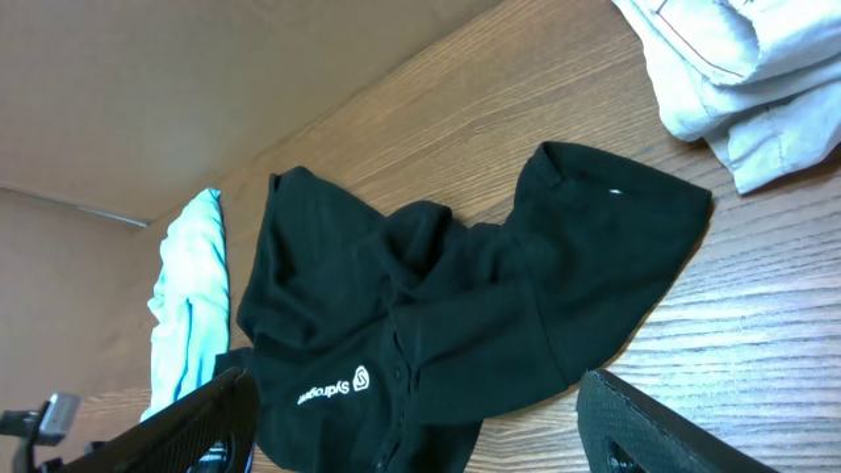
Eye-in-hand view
Is the white printed logo seen at (339, 388) rightward of where the gripper currently is?

No.

Is the black garment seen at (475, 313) leftwards compared to the claw?

No.

